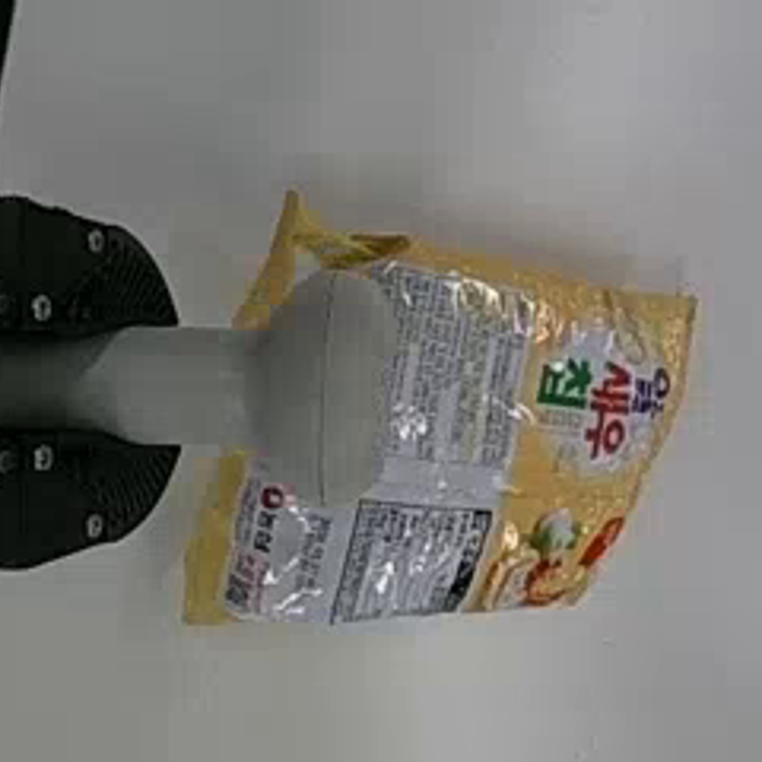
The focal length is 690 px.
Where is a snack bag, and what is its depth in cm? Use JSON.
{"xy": [541, 363], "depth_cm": 30.2}
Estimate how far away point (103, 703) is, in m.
0.31
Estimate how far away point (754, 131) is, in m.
0.40
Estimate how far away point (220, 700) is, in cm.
33.8
